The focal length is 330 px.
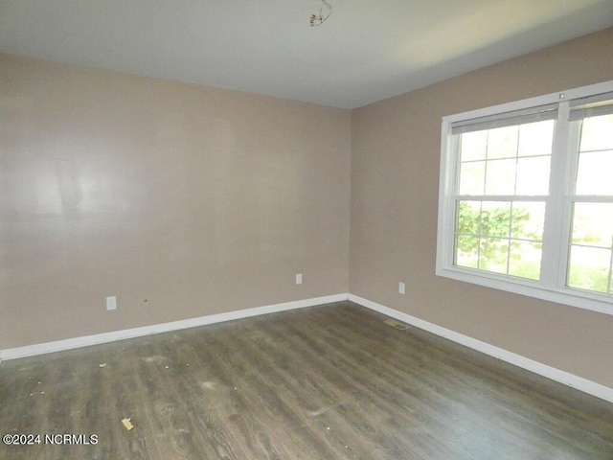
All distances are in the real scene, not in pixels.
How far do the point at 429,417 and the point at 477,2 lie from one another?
8.08 ft

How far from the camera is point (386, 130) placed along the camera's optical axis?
382cm

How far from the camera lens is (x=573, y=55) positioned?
91.3 inches

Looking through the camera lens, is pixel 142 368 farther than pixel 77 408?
Yes

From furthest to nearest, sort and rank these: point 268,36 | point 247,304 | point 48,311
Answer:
point 247,304 > point 48,311 > point 268,36

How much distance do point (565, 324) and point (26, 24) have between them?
424cm

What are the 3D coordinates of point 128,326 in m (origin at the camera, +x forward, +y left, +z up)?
(3.20, 1.71, -0.93)

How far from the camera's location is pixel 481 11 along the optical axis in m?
1.95

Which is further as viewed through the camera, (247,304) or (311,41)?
(247,304)

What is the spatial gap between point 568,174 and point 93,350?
13.4 feet

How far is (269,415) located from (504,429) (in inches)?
55.2

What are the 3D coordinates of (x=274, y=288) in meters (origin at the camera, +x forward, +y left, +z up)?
(3.97, 0.38, -0.71)

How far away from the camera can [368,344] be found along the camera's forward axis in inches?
122

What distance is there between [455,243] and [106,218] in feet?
10.8

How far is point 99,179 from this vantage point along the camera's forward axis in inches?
117

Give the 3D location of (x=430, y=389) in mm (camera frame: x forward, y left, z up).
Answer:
(2367, -886, -1139)

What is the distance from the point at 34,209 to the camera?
2.76 meters

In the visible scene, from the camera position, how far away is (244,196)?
367 cm

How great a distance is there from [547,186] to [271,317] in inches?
114

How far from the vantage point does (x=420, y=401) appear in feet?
7.31

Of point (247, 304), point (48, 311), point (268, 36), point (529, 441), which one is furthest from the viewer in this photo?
point (247, 304)

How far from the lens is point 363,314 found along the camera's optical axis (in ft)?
12.9

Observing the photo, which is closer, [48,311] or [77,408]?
[77,408]
